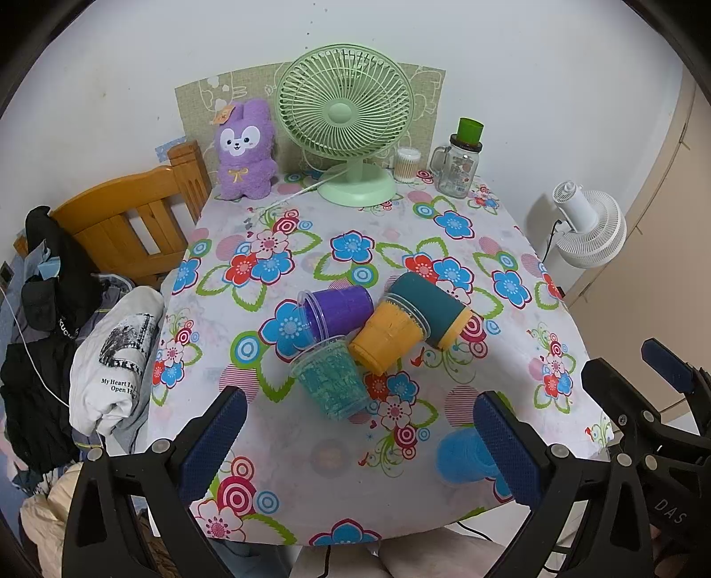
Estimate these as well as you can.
the purple plush rabbit at x=245, y=151 range from camera	18 inches
distance camera to the light blue cup at x=462, y=456	9 inches
the cotton-swab tub at x=408, y=165 depth	22 inches
the orange cup at x=387, y=336 depth estimate	12 inches
camera-to-green desk fan at x=347, y=120 distance	13 inches
depth reading for the purple cup at x=340, y=309	13 inches
the spot at x=484, y=425/the spot at x=481, y=125 closer to camera	the spot at x=484, y=425
the spot at x=457, y=389 distance from viewpoint	13 inches
